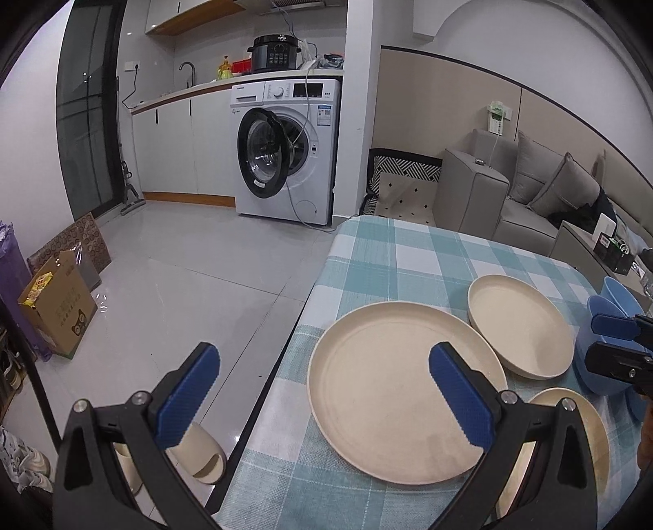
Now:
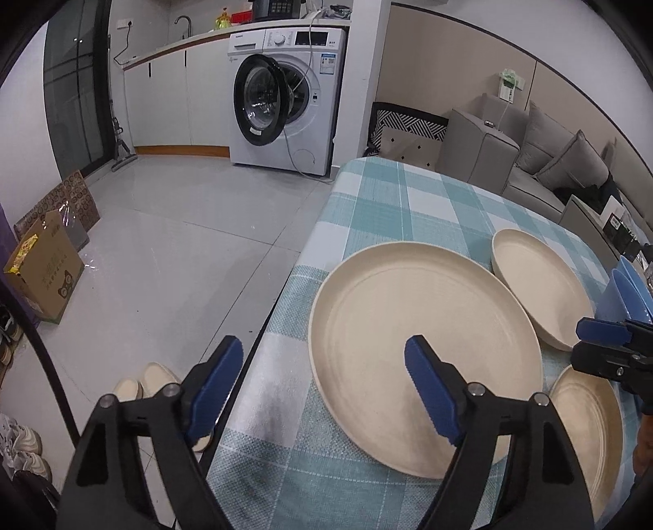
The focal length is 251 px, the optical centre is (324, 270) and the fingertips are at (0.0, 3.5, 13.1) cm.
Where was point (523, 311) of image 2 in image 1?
[494, 354]
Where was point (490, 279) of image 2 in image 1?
[464, 328]
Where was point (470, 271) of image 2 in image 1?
[446, 322]
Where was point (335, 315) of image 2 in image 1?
[330, 364]
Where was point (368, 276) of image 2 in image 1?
[357, 331]
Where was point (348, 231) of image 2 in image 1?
[342, 293]
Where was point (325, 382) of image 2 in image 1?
[321, 415]
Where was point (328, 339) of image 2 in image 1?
[323, 383]
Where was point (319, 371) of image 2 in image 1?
[316, 407]
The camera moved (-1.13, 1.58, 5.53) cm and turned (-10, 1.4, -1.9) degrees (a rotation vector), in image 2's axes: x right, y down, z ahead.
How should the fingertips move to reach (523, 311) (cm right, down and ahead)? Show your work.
In image 1: (494, 354)
Lens distortion: too large to triangulate
Estimated depth ≈ 17.5 cm
Right of the camera ≈ 18.4 cm
Down from the camera ≈ 3.8 cm
Offset = (right, down, depth) - fingertips = (18.4, 3.8, 17.5) - (0.0, 3.5, 13.1) = (18.4, 0.3, 4.4) cm
Is that point where the fingertips would close? no
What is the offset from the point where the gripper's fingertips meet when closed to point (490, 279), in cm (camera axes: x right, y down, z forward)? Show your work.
In image 1: (464, 328)
Lens distortion: too large to triangulate
Estimated depth ≈ 20.4 cm
Right of the camera ≈ 16.1 cm
Down from the camera ≈ 0.9 cm
Offset = (right, down, depth) - fingertips = (16.1, 0.9, 20.4) - (0.0, 3.5, 13.1) = (16.1, -2.6, 7.3) cm
Is that point where the fingertips would close? no
